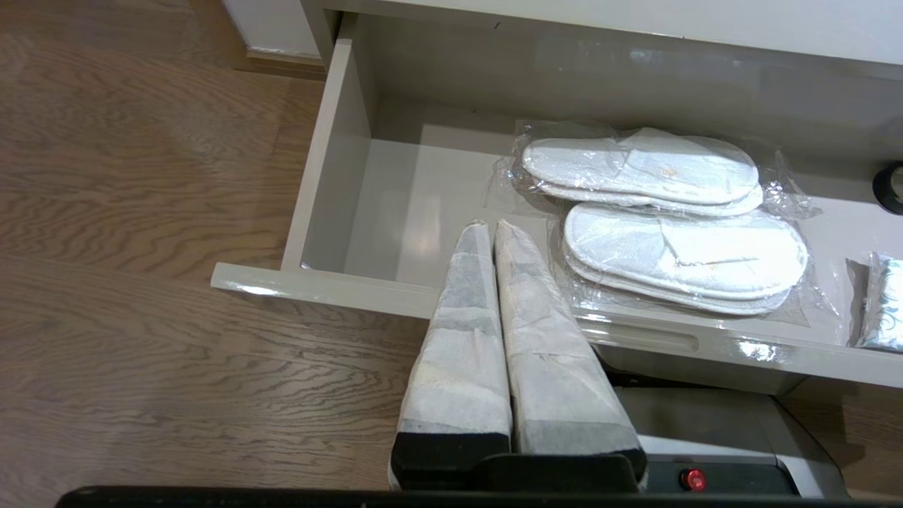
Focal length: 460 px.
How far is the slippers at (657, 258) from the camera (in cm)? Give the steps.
True size ≈ 26.2 cm
Opposite edges: (569, 255), (805, 264)
Size in pixels = sqrt((805 - 569)^2 + (264 - 255)^2) = 236 px
Distance = focal length * true size / size in pixels = 460 * 26.2 / 236 = 51.1 cm
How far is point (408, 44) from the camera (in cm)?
48.5
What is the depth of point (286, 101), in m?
1.078
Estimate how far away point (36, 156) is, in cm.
103.2
